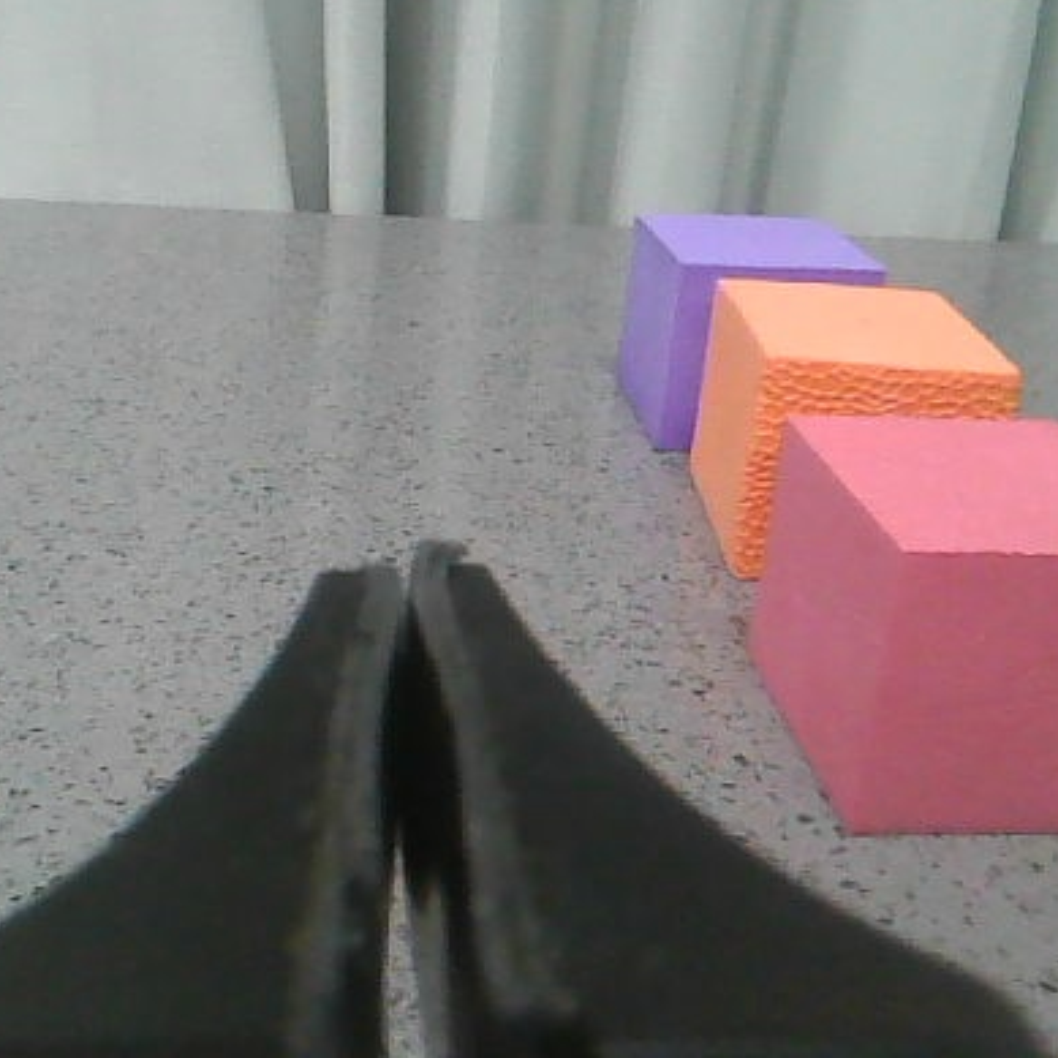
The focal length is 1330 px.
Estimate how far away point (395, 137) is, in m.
0.694
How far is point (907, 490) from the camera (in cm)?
24.8
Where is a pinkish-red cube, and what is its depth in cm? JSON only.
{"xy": [985, 621], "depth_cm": 23.2}
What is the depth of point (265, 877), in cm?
6.9
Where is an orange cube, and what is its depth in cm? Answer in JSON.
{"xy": [798, 349], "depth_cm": 31.7}
